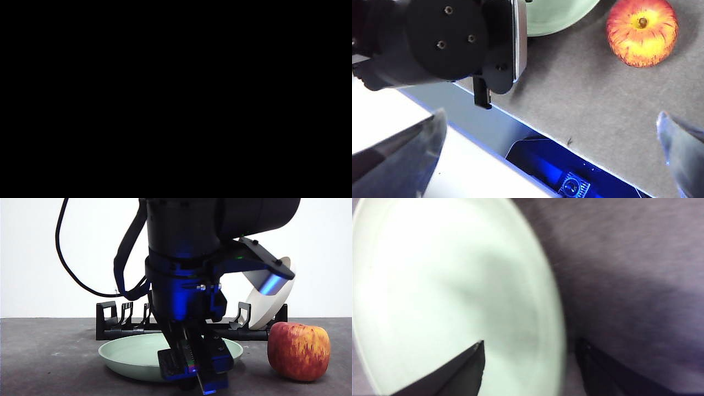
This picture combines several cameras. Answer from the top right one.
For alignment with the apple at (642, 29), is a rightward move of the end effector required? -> Yes.
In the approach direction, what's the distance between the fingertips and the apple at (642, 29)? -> 6.4 inches.
